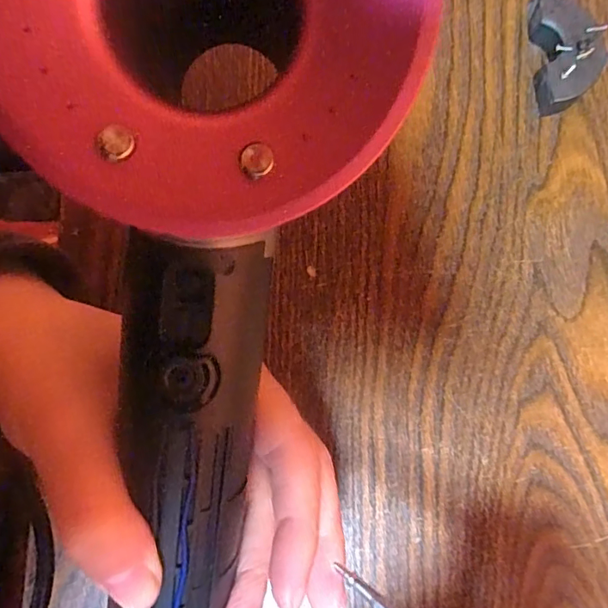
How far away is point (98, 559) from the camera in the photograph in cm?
11.2

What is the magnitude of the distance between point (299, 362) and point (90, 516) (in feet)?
0.373

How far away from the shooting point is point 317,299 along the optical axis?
0.218m

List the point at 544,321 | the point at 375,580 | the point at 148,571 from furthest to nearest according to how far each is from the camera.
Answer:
the point at 544,321 > the point at 375,580 > the point at 148,571

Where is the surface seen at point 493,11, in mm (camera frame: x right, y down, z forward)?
(95, -147, 247)

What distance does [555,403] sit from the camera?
0.213 m

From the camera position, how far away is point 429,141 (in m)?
0.233

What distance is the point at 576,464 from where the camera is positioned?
0.682 feet

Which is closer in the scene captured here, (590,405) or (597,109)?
(590,405)

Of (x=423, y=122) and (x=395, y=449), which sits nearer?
(x=395, y=449)

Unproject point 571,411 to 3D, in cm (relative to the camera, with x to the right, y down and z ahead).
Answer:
(11.4, 4.6, 21.2)

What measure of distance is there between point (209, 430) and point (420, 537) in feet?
0.412

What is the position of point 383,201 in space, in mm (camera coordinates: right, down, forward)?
(37, -47, 228)

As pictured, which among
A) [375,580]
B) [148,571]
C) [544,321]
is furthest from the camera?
[544,321]

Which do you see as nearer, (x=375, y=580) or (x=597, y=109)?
(x=375, y=580)

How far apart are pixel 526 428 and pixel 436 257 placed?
82mm

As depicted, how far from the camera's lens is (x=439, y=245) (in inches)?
8.82

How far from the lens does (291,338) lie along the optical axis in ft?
0.704

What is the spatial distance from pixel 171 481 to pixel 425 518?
12.4cm

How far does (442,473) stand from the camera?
0.206 meters

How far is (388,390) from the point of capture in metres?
0.212

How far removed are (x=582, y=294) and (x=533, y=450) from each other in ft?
0.238

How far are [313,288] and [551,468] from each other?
124mm
